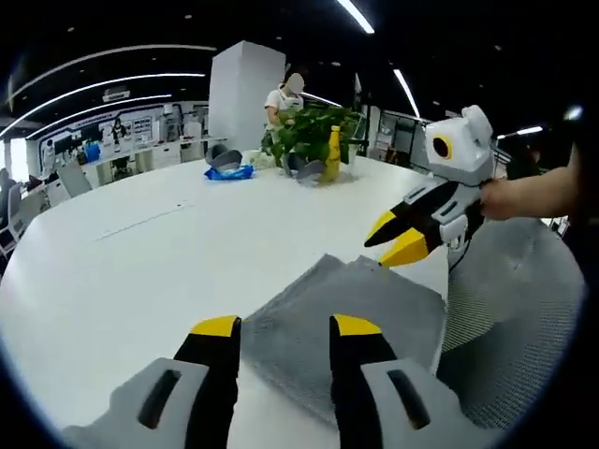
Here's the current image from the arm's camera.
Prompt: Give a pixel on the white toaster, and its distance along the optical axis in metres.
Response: can't see any white toaster

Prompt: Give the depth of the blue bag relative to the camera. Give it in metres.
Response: approximately 0.64 m

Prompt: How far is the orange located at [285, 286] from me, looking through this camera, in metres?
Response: no orange in this image

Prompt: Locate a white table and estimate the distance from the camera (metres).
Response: [140, 253], 0.27 m

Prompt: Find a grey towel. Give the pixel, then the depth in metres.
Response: [360, 313], 0.21 m

